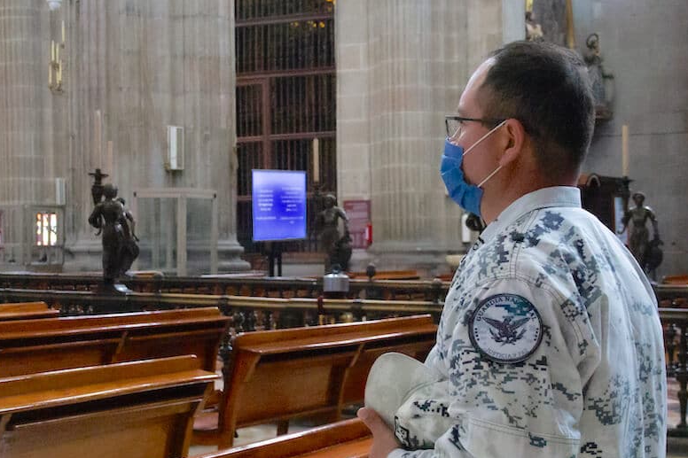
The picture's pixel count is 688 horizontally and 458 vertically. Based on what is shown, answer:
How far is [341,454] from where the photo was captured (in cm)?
235

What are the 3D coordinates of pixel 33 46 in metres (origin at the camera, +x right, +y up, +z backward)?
(-5.38, 3.16, -18.00)

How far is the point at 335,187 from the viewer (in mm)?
18342

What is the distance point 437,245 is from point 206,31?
4406mm

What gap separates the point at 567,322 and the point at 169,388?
7.14 ft

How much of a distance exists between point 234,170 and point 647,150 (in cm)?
883

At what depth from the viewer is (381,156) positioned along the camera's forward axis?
50.1ft

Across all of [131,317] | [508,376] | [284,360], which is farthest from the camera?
[131,317]

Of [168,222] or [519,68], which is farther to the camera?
[168,222]

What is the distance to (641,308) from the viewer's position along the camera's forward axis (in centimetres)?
166

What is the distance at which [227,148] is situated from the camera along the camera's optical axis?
1322cm

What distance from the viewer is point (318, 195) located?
10679 mm

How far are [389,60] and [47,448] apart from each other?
12416mm

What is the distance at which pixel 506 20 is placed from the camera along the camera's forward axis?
593 inches

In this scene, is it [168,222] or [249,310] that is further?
[168,222]

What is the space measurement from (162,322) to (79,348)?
0.50 metres

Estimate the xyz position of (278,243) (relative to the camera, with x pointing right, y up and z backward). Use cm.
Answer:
(-84, -18, -1314)

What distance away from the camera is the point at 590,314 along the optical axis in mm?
1515

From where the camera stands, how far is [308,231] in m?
18.8

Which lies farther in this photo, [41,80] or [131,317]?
[41,80]

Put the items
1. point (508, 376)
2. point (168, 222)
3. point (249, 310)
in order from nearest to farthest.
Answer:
1. point (508, 376)
2. point (249, 310)
3. point (168, 222)

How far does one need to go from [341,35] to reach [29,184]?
5.97 m

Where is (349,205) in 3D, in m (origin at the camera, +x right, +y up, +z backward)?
(0.09, 0.35, -15.69)
